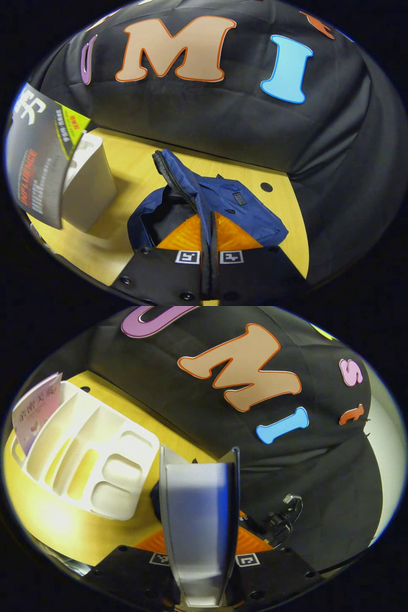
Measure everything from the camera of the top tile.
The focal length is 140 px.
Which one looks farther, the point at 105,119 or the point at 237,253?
the point at 105,119

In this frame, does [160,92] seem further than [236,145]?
No

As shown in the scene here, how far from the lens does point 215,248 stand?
2.96 inches

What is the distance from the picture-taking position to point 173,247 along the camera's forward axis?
0.075m

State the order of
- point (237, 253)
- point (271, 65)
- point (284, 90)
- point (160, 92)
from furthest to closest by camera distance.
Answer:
point (160, 92) → point (284, 90) → point (271, 65) → point (237, 253)

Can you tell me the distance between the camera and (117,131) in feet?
2.075

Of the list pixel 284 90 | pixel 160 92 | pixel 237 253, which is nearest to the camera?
pixel 237 253

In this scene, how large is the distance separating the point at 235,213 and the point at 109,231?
34.3 centimetres

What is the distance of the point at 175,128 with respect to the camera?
0.509 meters

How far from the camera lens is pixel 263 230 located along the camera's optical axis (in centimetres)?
27.1

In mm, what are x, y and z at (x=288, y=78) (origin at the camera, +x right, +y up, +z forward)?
(264, 273, 309)

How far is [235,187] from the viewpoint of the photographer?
1.358 ft

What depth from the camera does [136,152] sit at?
527 millimetres

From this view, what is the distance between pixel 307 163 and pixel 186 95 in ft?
1.962

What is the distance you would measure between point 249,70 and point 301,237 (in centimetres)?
63.1

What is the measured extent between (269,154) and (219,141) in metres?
0.212

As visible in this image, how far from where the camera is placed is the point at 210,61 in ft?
1.074

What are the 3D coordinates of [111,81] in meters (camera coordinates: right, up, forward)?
(-0.363, 0.317, 0.362)

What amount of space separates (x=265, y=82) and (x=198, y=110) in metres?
0.251

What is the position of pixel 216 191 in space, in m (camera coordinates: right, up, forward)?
(0.037, -0.127, 0.377)

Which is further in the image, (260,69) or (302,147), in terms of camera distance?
(302,147)

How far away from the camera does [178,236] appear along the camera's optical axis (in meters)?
0.092

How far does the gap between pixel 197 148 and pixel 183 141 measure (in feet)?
0.226
